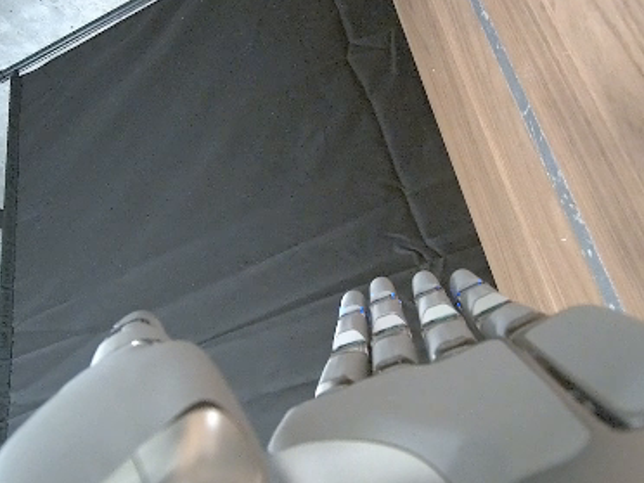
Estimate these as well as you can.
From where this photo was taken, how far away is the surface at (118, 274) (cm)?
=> About 71.2 cm.
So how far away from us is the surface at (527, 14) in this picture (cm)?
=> About 27.8 cm.
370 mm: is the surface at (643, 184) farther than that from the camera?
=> No.
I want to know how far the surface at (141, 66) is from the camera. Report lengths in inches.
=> About 34.8 in.
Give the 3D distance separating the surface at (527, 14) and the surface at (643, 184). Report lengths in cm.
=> About 14.3 cm.
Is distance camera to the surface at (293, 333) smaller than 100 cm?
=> Yes.
